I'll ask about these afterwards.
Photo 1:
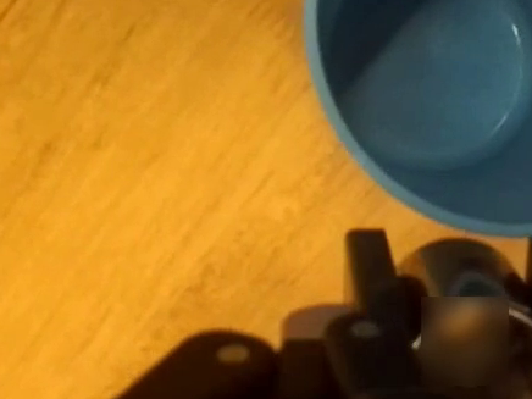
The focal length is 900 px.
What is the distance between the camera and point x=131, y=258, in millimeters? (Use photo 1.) 255 millimetres.
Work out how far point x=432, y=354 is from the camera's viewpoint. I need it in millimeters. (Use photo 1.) 150 millimetres.
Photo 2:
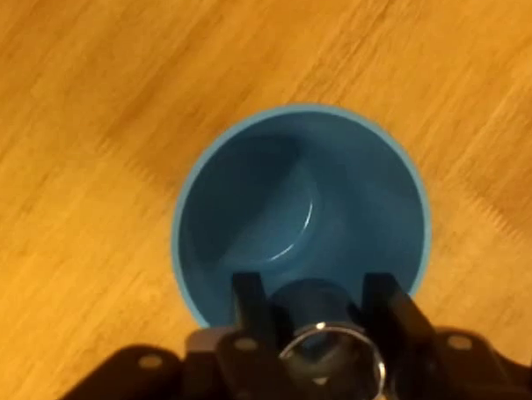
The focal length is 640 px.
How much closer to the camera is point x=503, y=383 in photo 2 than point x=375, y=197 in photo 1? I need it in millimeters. 137 millimetres.
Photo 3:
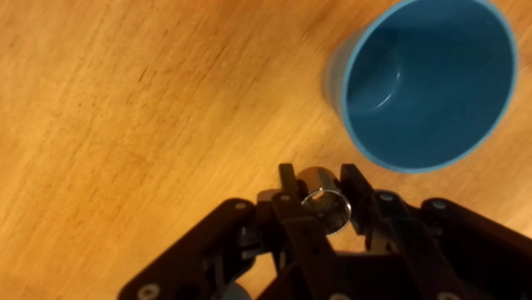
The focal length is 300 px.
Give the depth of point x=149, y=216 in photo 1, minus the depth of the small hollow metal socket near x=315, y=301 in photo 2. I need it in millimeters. 94 millimetres.
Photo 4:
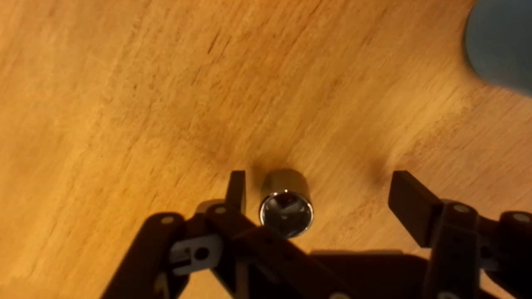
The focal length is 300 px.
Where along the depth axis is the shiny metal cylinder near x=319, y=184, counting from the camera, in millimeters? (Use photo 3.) 154 millimetres.
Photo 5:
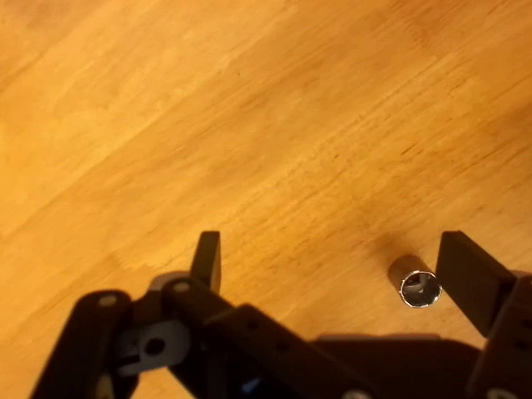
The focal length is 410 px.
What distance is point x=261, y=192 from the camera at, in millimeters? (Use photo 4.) 168 millimetres.
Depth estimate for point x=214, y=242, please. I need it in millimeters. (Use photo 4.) 112 millimetres.
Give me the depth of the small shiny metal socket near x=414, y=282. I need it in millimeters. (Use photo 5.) 278 millimetres.
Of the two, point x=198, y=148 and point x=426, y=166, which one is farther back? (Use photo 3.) Point x=198, y=148.
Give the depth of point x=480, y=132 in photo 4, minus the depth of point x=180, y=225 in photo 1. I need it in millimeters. -93 millimetres.
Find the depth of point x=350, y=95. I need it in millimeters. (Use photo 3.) 214 millimetres.
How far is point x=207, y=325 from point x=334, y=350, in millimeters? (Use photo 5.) 29 millimetres.
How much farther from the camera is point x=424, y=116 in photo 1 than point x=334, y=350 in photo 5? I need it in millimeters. 151 millimetres.
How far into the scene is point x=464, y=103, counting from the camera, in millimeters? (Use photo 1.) 238 millimetres.
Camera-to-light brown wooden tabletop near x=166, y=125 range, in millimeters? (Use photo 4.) 166 millimetres.
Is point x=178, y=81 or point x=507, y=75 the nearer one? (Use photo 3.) Point x=507, y=75.
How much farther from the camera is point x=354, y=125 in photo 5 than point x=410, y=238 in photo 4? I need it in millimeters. 89 millimetres.
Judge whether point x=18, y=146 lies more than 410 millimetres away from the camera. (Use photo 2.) No.
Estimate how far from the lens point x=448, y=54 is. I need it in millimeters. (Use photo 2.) 275 millimetres.
